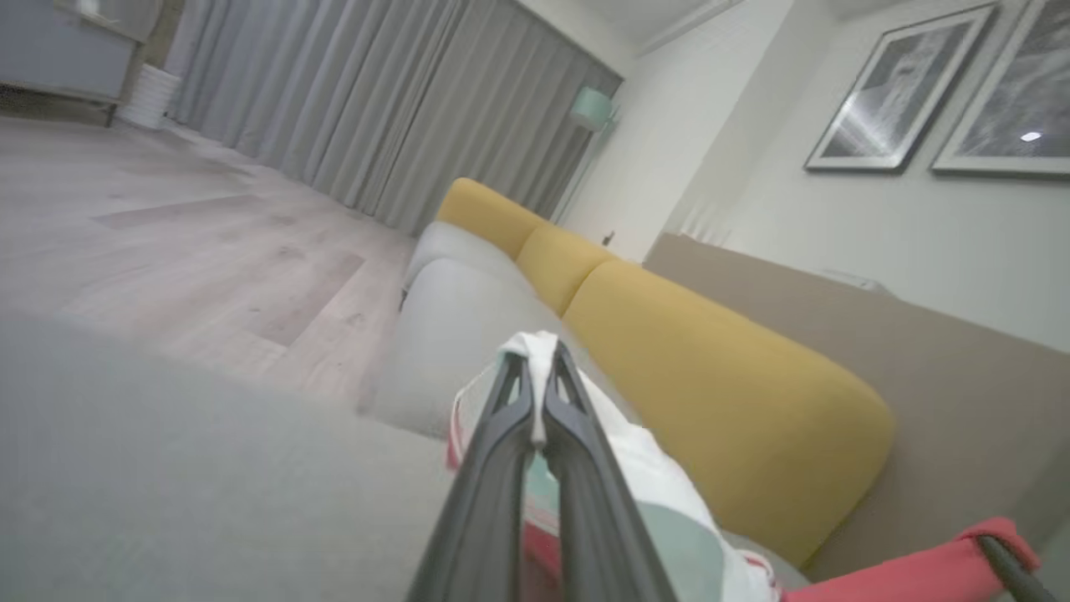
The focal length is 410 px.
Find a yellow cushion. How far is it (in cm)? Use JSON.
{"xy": [774, 427], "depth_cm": 75.0}
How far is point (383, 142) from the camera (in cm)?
331.6
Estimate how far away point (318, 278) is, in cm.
167.7
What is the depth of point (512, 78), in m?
3.390
